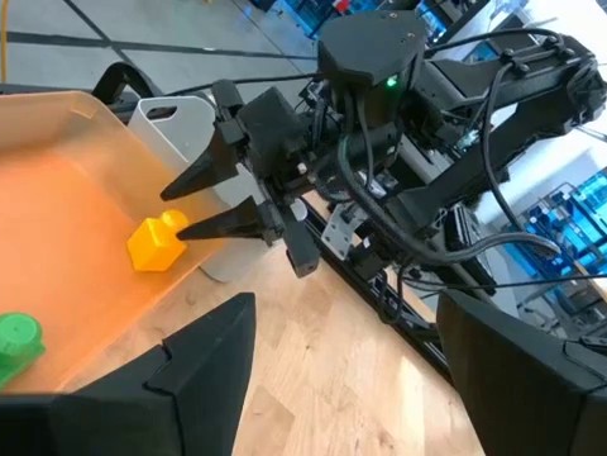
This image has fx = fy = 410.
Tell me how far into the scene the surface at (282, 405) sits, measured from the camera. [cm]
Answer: About 38.1 centimeters.
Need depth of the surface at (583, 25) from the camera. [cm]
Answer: About 388.9 centimeters.
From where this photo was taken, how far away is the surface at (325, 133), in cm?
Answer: About 32.0 centimeters.
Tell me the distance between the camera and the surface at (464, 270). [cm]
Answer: About 92.9 centimeters.
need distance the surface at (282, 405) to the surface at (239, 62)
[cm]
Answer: About 399.7 centimeters.
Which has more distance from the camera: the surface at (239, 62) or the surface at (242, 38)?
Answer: The surface at (242, 38).
